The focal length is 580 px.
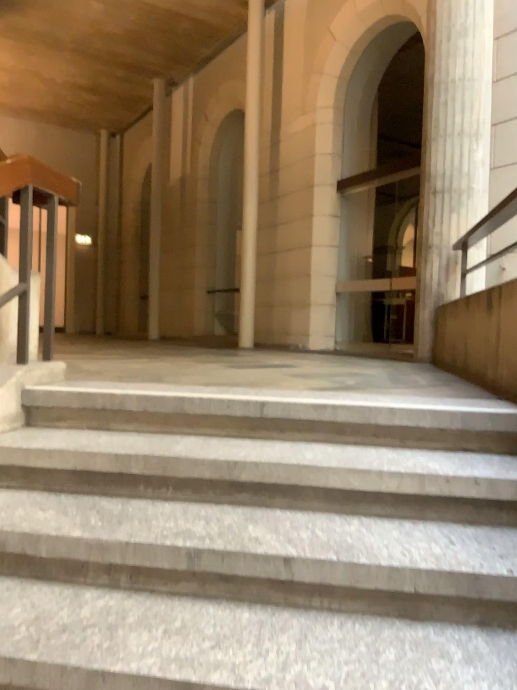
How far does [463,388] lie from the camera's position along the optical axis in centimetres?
272

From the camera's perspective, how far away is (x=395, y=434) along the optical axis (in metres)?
2.11

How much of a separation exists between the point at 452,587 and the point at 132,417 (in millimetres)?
1306

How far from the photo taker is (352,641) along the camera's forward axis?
1348mm

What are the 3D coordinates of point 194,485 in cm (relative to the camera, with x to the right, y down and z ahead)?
(-22, 50, 196)

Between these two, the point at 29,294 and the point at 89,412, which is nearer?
the point at 89,412

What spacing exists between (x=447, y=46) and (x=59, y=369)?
3884 mm

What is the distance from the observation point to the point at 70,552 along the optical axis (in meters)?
1.62

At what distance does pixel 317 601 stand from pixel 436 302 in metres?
3.44

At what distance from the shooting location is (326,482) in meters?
1.84

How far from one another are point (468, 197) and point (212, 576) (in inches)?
153

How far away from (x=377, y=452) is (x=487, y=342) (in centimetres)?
120

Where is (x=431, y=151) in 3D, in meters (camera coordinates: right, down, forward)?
(1.37, -1.47, 4.54)

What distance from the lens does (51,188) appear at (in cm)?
254

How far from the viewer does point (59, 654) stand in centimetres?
128

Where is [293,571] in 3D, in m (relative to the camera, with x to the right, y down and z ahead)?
(0.09, 0.59, 1.47)

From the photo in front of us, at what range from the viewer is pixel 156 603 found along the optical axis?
1.49m

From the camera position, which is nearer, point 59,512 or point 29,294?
point 59,512

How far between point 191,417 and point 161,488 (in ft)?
1.08

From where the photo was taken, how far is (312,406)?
82.9 inches

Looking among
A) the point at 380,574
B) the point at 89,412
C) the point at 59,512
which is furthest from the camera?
the point at 89,412

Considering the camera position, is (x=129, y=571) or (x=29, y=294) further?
(x=29, y=294)

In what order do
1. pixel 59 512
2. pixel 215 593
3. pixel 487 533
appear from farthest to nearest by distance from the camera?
1. pixel 59 512
2. pixel 487 533
3. pixel 215 593
